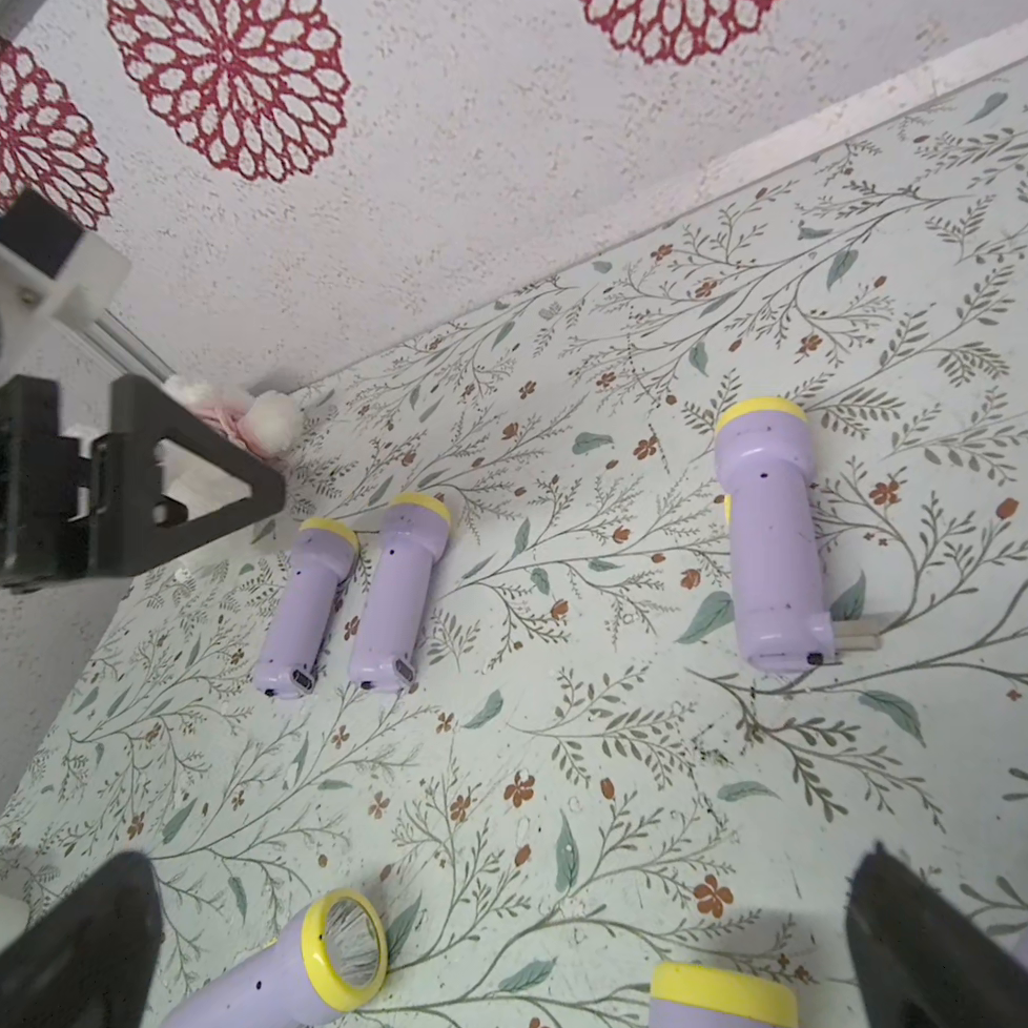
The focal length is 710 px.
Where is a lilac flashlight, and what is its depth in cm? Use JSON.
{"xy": [328, 547], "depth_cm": 51.9}
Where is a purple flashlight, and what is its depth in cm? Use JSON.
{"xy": [314, 975], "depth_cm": 30.2}
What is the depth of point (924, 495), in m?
0.32
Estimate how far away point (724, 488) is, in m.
0.34
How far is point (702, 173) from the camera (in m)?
0.58
